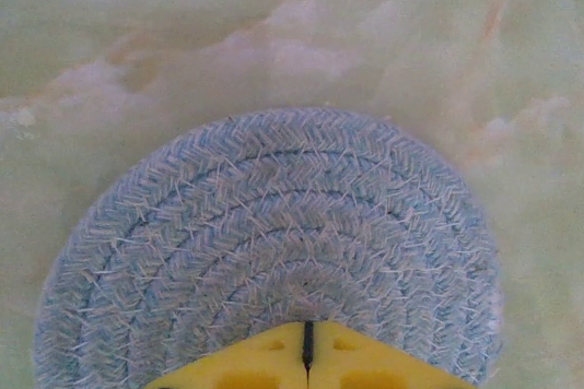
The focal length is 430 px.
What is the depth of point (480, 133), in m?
0.10
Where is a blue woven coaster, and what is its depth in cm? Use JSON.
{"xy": [271, 217], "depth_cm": 8.7}
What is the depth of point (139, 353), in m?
0.09
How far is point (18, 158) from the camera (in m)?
0.08
